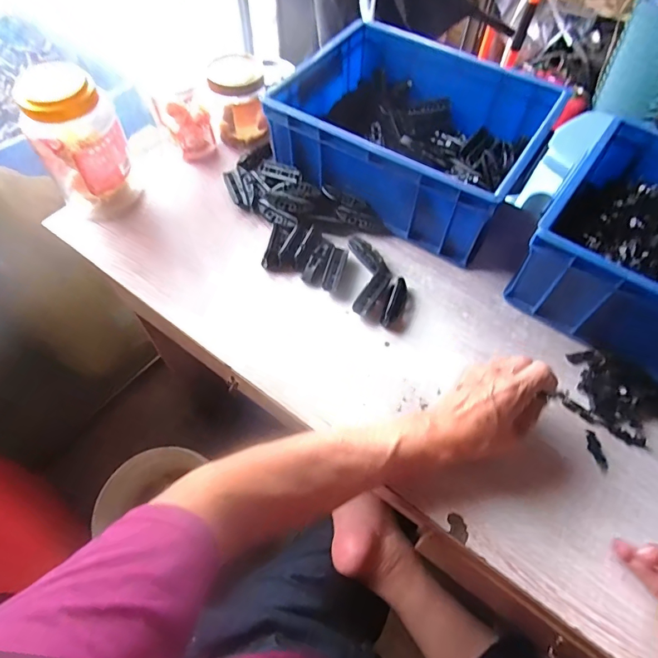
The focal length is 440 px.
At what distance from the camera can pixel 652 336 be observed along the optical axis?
1.537ft

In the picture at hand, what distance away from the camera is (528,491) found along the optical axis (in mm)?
443

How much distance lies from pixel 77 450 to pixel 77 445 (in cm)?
1.5

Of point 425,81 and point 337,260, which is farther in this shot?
point 425,81

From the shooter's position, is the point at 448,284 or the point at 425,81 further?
the point at 425,81

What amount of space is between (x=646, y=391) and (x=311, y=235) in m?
0.43

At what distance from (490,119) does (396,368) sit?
17.00 inches

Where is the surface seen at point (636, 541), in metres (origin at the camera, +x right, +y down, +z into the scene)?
(0.287, 0.199, 0.408)

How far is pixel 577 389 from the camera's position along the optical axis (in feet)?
1.64

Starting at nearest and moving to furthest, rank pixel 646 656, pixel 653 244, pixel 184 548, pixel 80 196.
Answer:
pixel 184 548 → pixel 646 656 → pixel 653 244 → pixel 80 196

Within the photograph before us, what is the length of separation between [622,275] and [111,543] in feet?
1.64

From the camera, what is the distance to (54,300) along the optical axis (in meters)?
1.03

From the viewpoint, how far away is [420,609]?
54.9cm

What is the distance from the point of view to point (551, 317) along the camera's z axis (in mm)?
538

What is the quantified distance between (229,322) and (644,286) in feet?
1.48

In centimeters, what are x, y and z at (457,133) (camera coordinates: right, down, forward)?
(20.5, -31.0, 69.3)

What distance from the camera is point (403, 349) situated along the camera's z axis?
528mm

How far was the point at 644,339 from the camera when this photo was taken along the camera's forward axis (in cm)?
47.8

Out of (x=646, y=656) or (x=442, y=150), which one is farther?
(x=442, y=150)

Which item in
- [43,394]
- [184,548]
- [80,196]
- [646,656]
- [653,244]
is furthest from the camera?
[43,394]

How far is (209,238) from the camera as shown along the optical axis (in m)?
0.62

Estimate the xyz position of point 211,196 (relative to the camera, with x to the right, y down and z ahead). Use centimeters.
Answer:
(-18.5, -20.8, 68.6)

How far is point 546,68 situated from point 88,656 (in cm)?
198.2
